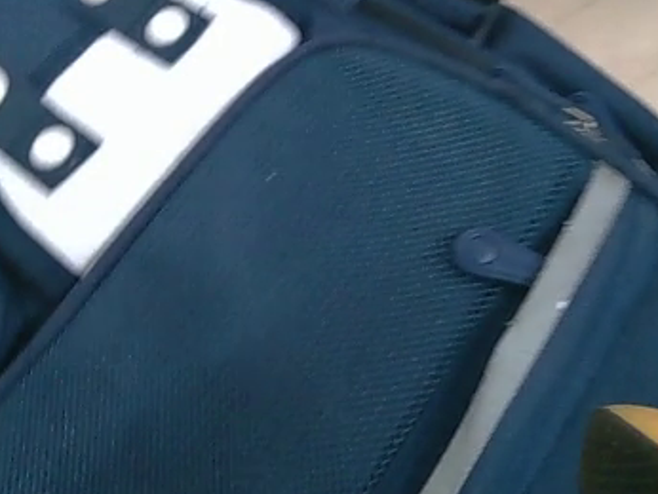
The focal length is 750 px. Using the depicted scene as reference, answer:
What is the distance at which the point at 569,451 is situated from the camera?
197mm

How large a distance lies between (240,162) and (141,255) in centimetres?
4.1

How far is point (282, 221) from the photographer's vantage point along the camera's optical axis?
0.218 metres

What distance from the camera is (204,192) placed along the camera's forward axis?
0.725ft

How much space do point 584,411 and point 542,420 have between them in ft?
0.045

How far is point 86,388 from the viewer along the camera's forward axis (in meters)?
0.202

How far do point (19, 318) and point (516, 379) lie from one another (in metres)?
0.142

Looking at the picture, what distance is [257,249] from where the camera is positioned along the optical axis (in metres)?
0.215

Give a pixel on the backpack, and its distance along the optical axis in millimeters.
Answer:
[280, 295], 210 millimeters

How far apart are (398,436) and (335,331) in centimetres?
3.1

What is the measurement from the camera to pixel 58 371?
204 millimetres

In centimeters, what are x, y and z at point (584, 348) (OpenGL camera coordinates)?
(6.5, -2.5, -20.0)

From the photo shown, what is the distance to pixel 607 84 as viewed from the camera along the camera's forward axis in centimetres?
27.0

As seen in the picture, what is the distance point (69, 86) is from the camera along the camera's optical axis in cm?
24.5

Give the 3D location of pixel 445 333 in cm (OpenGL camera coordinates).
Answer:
(3.1, -2.3, -20.6)
